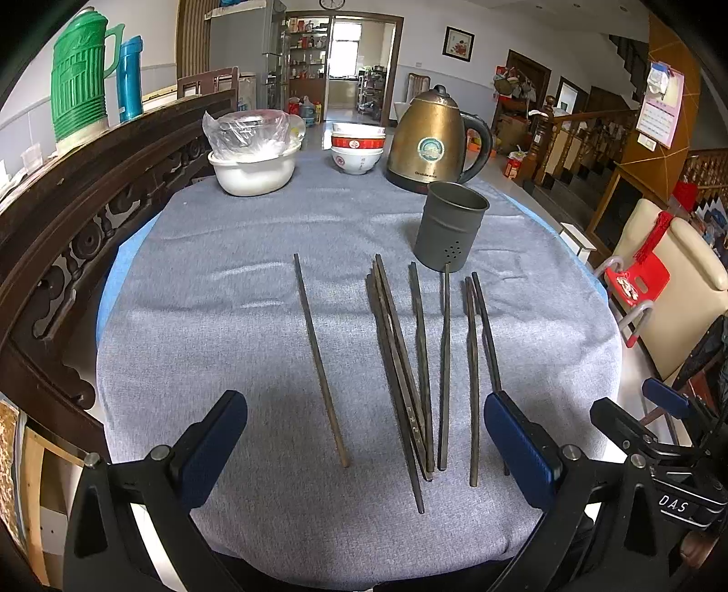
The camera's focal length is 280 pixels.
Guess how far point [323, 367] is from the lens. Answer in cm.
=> 23.8 cm
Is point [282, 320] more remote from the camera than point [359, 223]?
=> no
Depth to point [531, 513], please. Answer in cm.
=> 15.5 cm
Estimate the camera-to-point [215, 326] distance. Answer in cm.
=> 25.1 cm
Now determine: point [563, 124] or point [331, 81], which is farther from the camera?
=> point [331, 81]
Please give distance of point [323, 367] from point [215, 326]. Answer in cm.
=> 11.9 cm
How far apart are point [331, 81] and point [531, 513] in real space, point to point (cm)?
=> 527.6 cm
